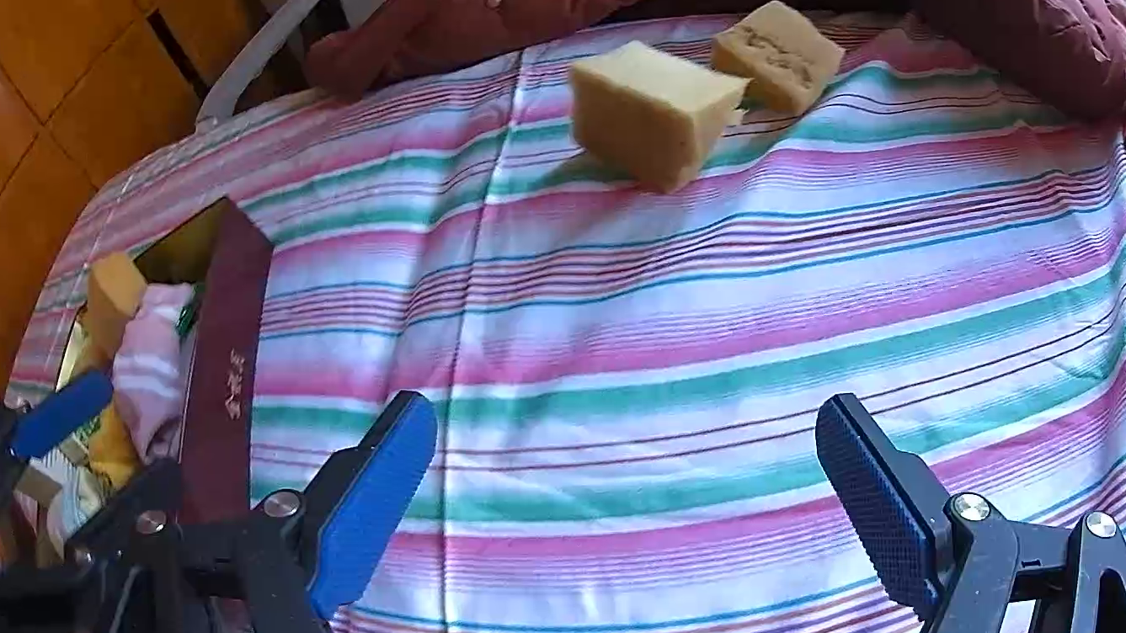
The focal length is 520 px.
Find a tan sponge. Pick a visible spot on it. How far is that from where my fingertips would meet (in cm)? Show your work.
Where the fingertips would meet: at (629, 393), depth ≈ 12.9 cm
Tan sponge: at (648, 111), depth ≈ 23.9 cm
Forward = object depth - fingertip depth = 23.9 - 12.9 = 11.0 cm
Right of the fingertips ≈ 1.0 cm
Down from the fingertips ≈ -10.3 cm
Total distance = sqrt(forward^2 + right^2 + down^2) = sqrt(11.0^2 + 1.0^2 + (-10.3)^2) = 15.1 cm
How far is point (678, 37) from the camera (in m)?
0.358
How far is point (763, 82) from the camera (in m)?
0.282
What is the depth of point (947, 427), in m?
0.179
